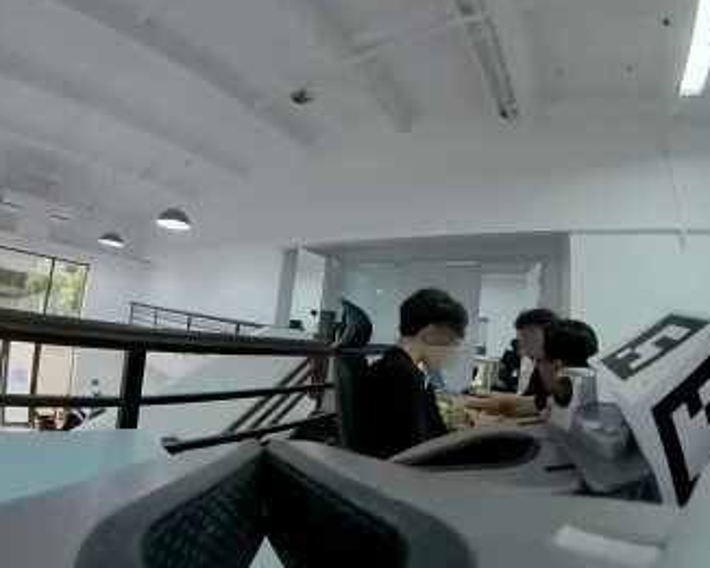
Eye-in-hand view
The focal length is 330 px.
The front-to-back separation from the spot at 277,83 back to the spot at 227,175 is 1.71 m.
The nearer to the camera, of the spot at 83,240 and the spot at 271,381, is the spot at 271,381.
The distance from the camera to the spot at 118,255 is 5.06 m.
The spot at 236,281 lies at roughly 4.70 m from the camera.
